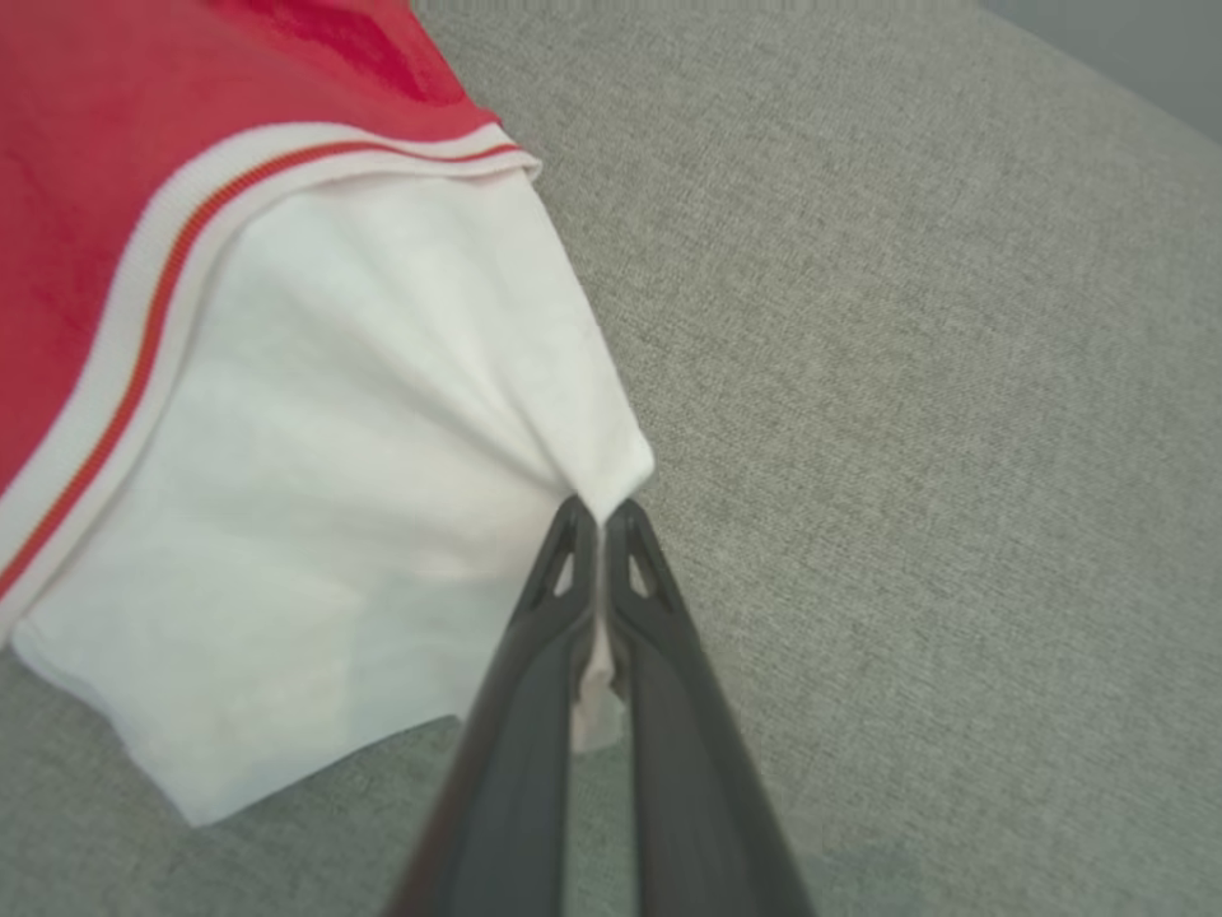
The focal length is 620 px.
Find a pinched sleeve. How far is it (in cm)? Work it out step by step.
Location: (336, 508)
Endpoints: (132, 760), (548, 219)
Size in pixels = √((548 - 132)² + (760 - 219)²) = 682 px
Real size ≈ 13.4 cm
Depth = focal length × real size / size in pixels = 620 × 13.4 / 682 = 12.2 cm
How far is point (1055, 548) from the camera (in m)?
0.151
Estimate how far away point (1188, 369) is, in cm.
17.1
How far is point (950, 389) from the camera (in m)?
0.155
